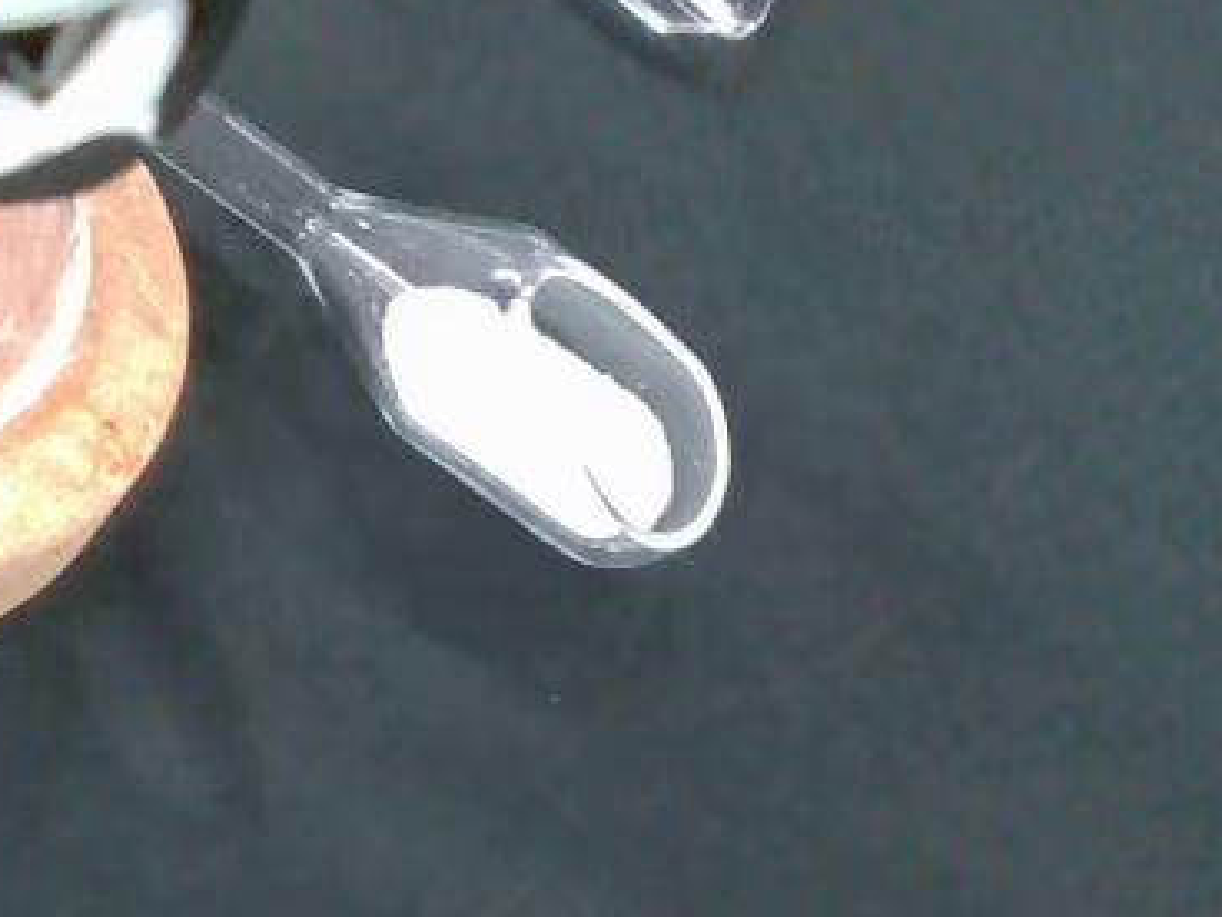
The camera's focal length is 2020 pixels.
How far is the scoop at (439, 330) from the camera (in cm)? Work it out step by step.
Real size ≈ 3.2 cm
Opposite edges: (383, 409), (516, 222)
Apparent size = √((516 − 383)² + (409 − 222)²) = 229 px
Distance = focal length × real size ÷ apparent size = 2020 × 3.2 ÷ 229 = 28.2 cm
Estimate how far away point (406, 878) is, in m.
0.28
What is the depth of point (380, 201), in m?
0.29
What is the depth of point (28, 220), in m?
0.23
